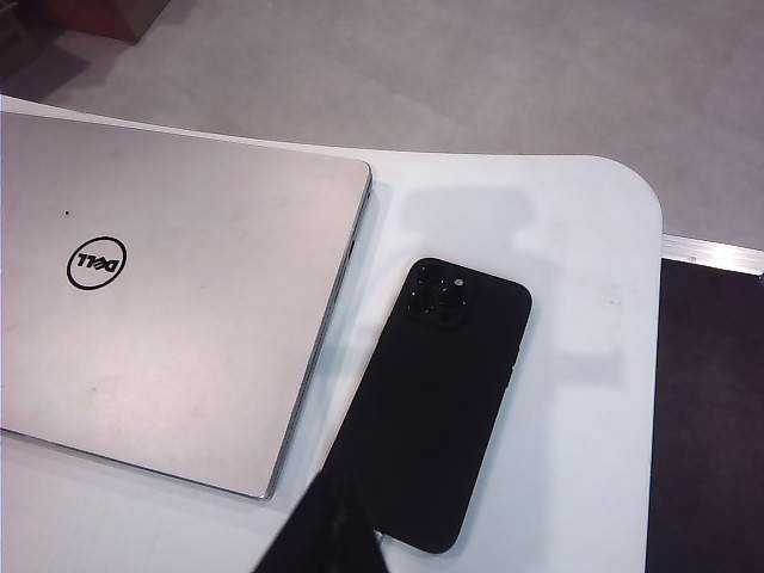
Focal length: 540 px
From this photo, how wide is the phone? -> 7.9 centimeters
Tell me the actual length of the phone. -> 16.2 centimeters
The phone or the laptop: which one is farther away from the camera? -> the laptop
